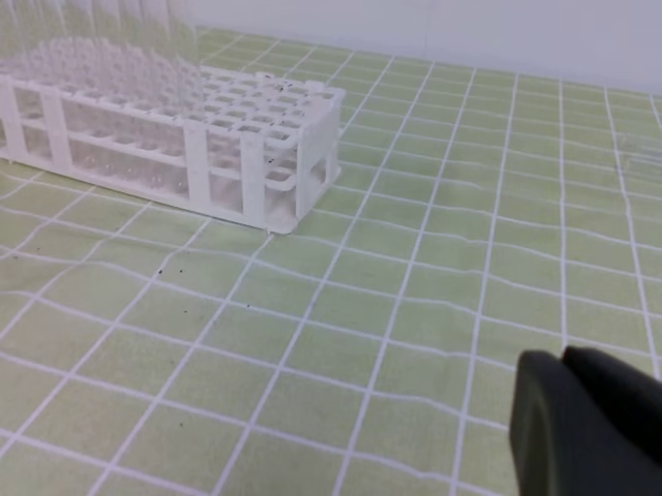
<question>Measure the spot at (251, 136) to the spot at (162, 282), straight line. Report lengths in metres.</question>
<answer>0.110 m</answer>
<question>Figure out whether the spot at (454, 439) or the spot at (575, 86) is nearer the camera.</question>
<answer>The spot at (454, 439)</answer>
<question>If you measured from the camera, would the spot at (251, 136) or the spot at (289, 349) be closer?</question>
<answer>The spot at (289, 349)</answer>
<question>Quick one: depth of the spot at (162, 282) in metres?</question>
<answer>0.370 m</answer>
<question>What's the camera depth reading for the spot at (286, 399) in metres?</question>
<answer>0.303 m</answer>
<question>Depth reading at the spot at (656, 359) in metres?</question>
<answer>0.341 m</answer>
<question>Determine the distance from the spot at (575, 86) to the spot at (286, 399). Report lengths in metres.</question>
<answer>0.551 m</answer>
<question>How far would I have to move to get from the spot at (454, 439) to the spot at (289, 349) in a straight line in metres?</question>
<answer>0.095 m</answer>
